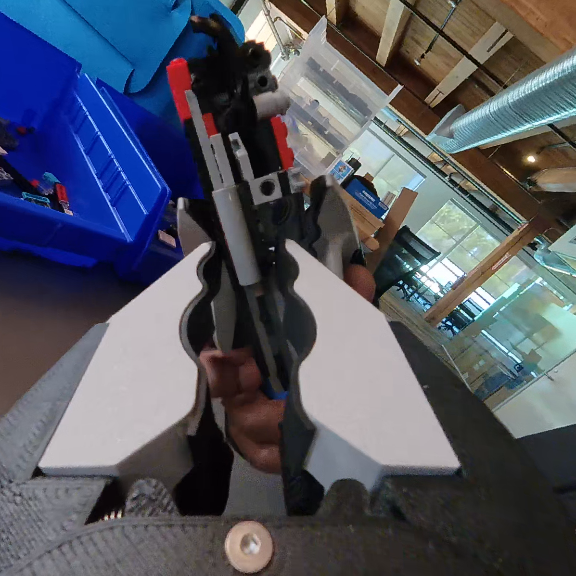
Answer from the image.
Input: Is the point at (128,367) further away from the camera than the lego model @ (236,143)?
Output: no
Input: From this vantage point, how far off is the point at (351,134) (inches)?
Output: Estimated at 65.1 in.
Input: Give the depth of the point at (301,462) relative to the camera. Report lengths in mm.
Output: Maybe 78 mm.
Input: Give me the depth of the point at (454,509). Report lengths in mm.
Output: The depth is 61 mm.
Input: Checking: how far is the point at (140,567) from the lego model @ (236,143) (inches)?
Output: approx 4.5 in
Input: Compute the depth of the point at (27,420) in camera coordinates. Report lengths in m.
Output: It's 0.067 m away.
